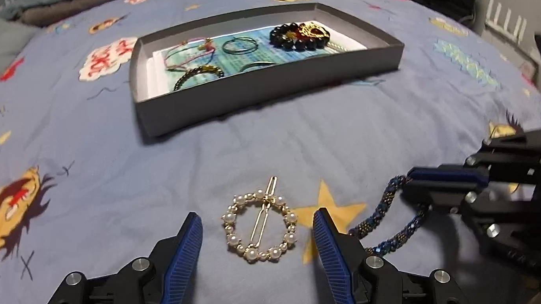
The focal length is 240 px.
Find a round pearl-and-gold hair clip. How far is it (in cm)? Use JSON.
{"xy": [266, 197], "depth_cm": 13.9}
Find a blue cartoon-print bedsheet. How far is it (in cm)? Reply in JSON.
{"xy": [53, 184], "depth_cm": 14.2}
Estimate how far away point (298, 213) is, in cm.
13.4
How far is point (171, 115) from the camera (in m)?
0.179
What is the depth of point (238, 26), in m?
0.328
